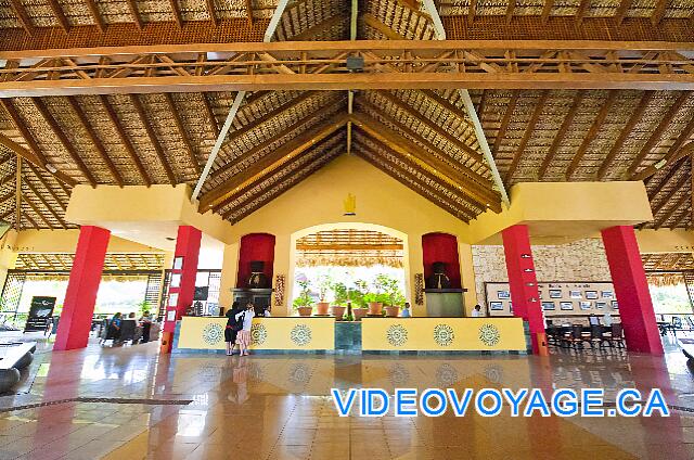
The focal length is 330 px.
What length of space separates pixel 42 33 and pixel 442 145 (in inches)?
351

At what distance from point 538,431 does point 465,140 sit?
23.4ft

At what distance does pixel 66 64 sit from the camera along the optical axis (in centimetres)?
559

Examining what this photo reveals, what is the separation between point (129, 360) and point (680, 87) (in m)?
11.7

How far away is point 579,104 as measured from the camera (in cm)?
724

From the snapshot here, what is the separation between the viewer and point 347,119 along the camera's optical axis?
34.5ft

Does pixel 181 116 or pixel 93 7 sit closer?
pixel 93 7

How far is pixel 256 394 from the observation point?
438cm

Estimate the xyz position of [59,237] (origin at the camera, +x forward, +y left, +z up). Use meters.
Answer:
(14.04, 12.31, -0.30)

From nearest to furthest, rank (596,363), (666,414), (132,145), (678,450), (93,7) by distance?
1. (678,450)
2. (666,414)
3. (93,7)
4. (596,363)
5. (132,145)

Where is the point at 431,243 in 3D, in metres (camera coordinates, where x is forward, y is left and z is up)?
(13.34, -3.41, -0.55)

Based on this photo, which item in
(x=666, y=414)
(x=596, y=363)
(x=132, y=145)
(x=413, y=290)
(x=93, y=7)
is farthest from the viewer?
(x=413, y=290)

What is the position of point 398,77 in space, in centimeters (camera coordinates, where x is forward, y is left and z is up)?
(532, -83, 247)

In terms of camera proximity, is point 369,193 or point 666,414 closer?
point 666,414

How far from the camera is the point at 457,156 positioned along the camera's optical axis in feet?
31.3

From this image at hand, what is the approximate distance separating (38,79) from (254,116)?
13.6ft

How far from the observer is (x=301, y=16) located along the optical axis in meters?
7.00

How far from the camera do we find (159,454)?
2.55 metres

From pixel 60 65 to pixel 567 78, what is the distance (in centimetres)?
843

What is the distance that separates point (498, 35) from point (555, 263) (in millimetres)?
10004

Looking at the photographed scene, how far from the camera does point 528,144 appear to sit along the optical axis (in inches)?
325

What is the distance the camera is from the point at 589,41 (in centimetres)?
538

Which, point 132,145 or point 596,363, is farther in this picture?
point 132,145
